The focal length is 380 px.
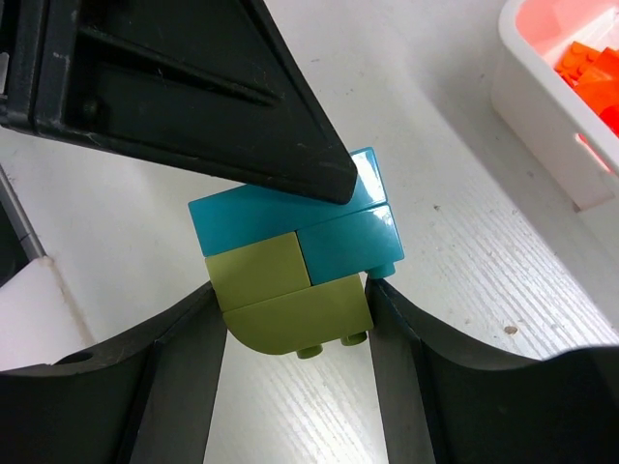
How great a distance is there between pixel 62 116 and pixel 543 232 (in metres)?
0.199

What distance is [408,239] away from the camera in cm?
20.1

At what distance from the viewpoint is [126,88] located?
8.8 cm

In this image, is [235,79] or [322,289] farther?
[322,289]

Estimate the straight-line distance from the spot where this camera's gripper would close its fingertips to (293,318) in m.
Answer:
0.026

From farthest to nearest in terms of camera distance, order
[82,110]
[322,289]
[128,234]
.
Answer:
[128,234] > [322,289] > [82,110]

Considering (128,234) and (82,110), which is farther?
(128,234)

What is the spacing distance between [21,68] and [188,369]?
7.6 cm

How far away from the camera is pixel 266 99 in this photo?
0.335ft

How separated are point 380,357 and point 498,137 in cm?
13.9

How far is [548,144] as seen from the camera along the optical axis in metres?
0.163

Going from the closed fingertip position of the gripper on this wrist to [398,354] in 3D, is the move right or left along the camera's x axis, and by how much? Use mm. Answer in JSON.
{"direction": "right", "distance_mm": 26}

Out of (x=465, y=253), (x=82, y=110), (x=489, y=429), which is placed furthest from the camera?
(x=465, y=253)

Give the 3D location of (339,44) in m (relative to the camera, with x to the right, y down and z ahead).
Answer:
(0.016, -0.110, 0.220)

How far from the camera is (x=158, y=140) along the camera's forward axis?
3.62 inches

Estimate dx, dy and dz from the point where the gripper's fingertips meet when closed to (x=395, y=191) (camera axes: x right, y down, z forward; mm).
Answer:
(50, -42, 56)

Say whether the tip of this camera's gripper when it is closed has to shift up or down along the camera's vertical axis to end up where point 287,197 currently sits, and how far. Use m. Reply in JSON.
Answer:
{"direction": "up", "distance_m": 0.031}

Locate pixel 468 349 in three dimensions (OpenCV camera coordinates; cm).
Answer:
(3.2, 2.3, 7.6)

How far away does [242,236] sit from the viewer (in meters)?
0.124

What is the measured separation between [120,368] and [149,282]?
7.13 inches

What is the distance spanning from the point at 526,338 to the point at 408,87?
14.3 cm

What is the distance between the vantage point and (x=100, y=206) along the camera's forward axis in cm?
24.7

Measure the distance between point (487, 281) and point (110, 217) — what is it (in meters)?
0.227

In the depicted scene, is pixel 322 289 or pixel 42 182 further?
pixel 42 182

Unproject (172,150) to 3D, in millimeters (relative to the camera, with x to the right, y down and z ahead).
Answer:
(-34, -21, 94)

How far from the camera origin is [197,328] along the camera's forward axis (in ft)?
0.346

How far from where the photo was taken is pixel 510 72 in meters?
0.152
